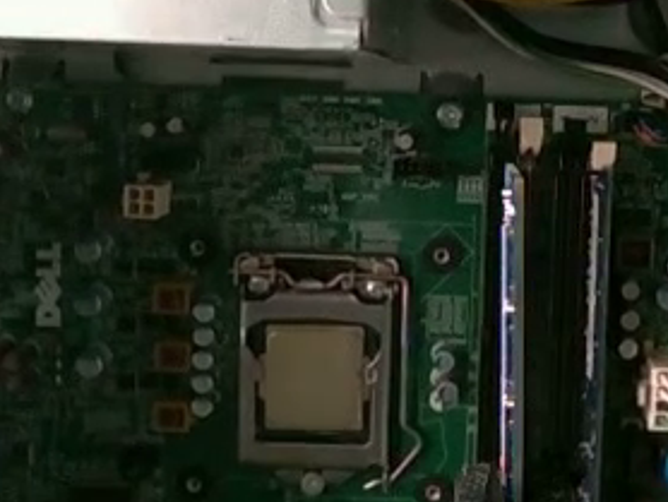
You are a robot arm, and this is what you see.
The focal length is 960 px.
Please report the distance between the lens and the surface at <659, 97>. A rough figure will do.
28 cm
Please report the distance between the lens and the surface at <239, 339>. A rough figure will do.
30 cm
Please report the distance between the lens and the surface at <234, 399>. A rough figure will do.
31 cm
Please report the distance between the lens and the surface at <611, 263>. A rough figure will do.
28 cm
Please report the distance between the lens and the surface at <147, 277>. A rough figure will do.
31 cm
